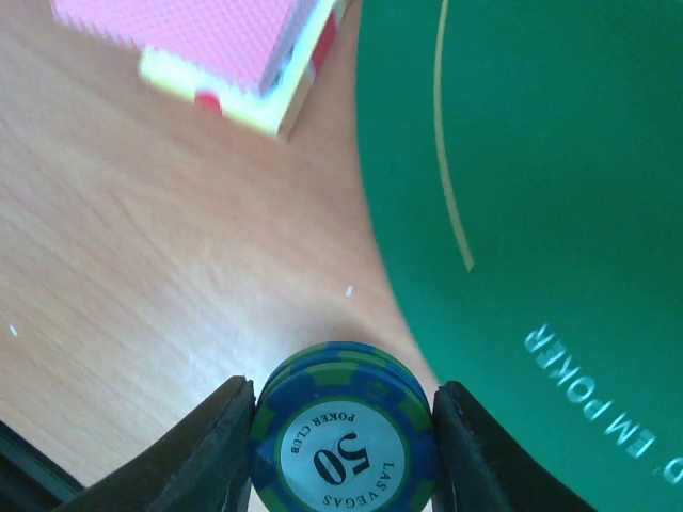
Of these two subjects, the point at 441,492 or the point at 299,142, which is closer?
the point at 441,492

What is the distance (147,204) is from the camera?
0.20 metres

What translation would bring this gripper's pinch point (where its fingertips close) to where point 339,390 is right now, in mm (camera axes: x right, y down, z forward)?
(-1, -7, -12)

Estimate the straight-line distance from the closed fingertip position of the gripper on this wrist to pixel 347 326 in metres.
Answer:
0.09

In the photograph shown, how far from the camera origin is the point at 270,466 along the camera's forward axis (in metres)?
0.09

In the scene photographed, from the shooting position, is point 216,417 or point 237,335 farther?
point 237,335

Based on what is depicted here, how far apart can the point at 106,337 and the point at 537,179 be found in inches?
8.29

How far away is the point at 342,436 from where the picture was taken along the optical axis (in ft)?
0.28

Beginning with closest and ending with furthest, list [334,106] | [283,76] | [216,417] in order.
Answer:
1. [216,417]
2. [283,76]
3. [334,106]

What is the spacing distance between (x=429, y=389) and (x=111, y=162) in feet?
0.59

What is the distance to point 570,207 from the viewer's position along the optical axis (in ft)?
0.59

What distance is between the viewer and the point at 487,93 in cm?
18.0

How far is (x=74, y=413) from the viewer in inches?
7.89

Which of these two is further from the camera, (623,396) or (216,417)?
(623,396)

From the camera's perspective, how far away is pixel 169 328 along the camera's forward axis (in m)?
0.20

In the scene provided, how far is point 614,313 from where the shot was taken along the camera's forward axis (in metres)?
0.18

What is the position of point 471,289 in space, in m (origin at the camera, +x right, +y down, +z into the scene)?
(0.057, 0.015, 0.184)

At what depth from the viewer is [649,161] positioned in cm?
17.6

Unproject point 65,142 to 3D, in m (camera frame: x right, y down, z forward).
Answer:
(-0.132, -0.054, 0.197)

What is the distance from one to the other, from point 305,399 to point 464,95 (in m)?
0.15

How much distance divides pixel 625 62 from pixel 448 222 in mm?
100

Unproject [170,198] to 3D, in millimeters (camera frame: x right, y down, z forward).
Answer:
(-80, -26, 194)

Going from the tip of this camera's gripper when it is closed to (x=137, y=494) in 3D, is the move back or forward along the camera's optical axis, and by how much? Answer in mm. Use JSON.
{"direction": "back", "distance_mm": 46}

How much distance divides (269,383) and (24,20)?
22.1 cm

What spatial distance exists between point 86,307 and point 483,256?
186mm

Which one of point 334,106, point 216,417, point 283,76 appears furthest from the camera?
point 334,106

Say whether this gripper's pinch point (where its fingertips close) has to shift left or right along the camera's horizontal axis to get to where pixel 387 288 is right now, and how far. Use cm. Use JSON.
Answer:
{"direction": "right", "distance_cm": 1.9}
